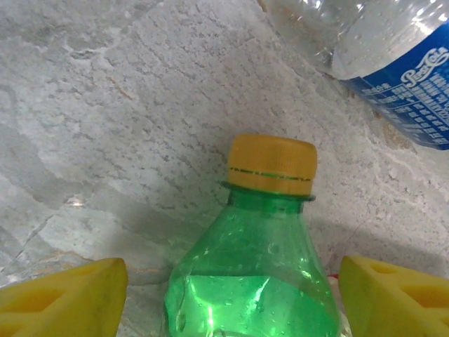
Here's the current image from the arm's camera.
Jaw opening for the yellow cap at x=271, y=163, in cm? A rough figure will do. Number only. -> 2
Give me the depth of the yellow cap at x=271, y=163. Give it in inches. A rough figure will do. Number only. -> 3
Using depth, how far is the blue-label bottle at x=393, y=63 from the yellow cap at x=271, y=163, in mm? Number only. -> 43
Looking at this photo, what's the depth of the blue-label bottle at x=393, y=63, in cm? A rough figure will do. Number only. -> 7
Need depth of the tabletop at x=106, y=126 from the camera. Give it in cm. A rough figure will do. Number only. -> 10
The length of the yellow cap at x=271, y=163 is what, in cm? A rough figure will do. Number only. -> 3
